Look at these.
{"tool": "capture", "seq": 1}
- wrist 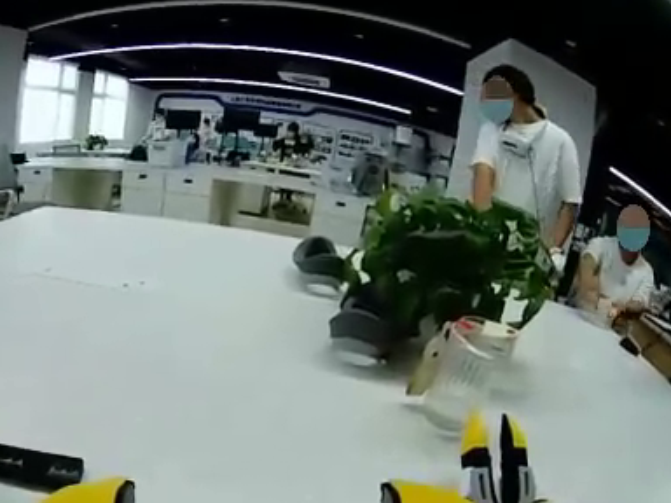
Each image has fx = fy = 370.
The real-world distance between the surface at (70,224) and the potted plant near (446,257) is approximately 1.058 m.
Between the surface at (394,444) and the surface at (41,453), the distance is 0.377 m.
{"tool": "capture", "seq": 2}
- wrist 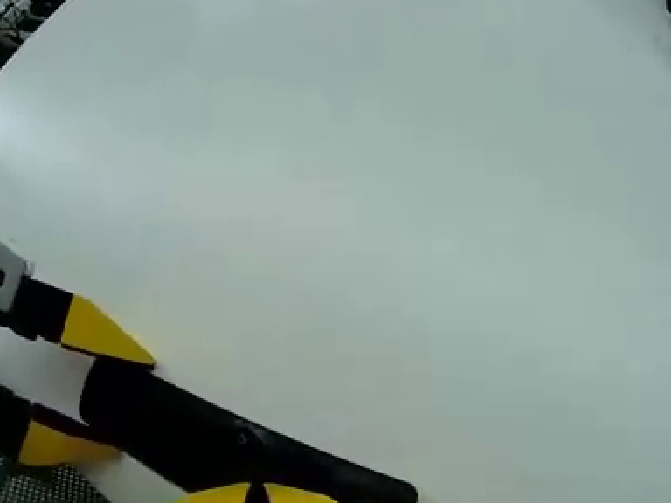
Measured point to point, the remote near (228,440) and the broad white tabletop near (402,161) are 0.145 m apart.
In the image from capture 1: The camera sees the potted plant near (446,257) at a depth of 0.530 m.
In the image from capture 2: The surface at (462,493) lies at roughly 0.109 m from the camera.
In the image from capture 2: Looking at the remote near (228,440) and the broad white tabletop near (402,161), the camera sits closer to the remote.
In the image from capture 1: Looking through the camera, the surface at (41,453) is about 0.211 m away.
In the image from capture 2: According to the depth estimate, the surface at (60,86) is 0.300 m from the camera.
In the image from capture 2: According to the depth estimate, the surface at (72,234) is 0.192 m from the camera.
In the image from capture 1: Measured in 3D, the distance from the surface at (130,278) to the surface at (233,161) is 4.466 m.
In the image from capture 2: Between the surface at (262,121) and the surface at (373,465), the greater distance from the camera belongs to the surface at (262,121).
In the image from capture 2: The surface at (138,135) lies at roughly 0.218 m from the camera.
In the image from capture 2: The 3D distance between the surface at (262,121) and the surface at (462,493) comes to 0.203 m.
